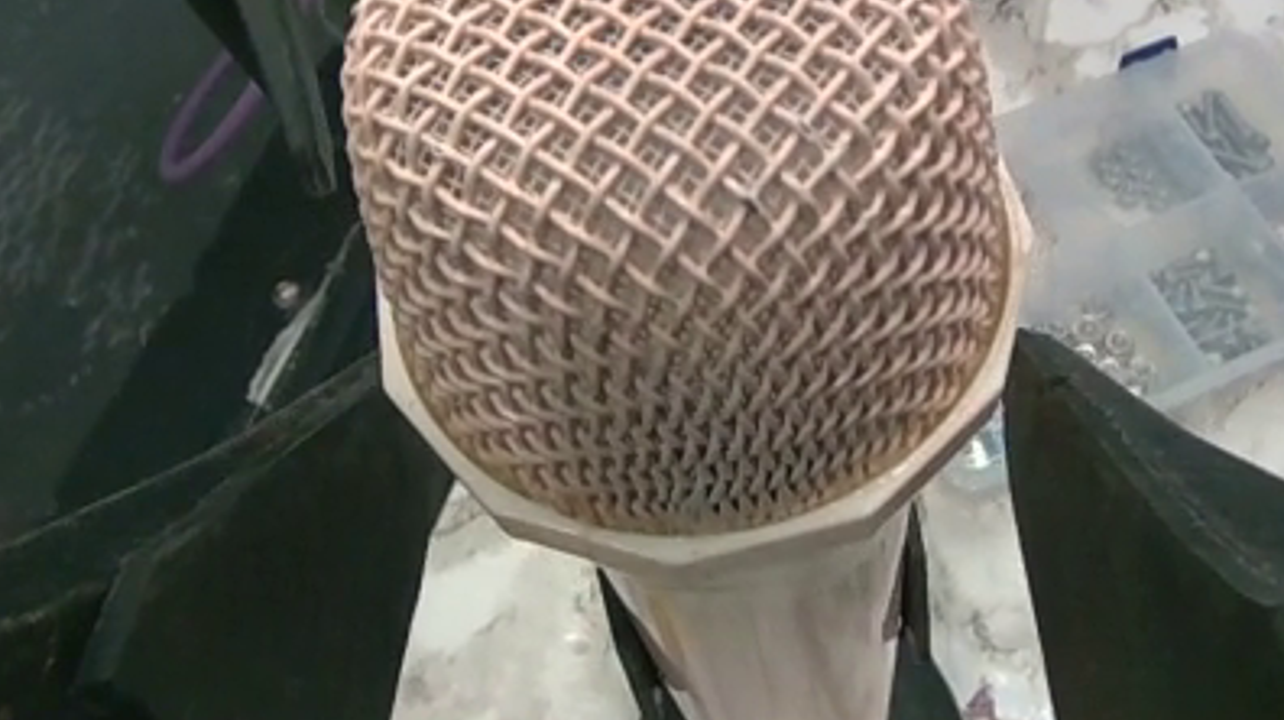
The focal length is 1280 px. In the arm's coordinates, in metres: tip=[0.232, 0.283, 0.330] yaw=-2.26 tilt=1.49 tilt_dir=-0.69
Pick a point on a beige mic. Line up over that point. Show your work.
Beige mic: at (698, 222)
Going straight down, the gripper lands at: (719, 367)
Gap right in the picture ~ 0.002 m
Gap up in the picture ~ -0.020 m (measured in the arm's xy plane; from this camera angle, the point appears above the landing spot)
Picture right, in the arm's axes = (cos(yaw), sin(yaw)) = (cos(-2.26), sin(-2.26)) = (-0.636, -0.772)
Picture up, in the arm's axes = (-sin(yaw), cos(yaw)) = (0.772, -0.636)
Move = gap right * picture right + gap up * picture up = 0.002 * (-0.636, -0.772) + (-0.020) * (0.772, -0.636) = (-0.017, 0.011) m
Goal = tip + move = (0.232, 0.283) + (-0.017, 0.011) = (0.215, 0.294) m
Length of the move = sqrt((-0.017)**2 + 0.011**2) = 0.02025 m
Lined up before moving (within 0.02 m)? 0.02025 >= 0.02, so no
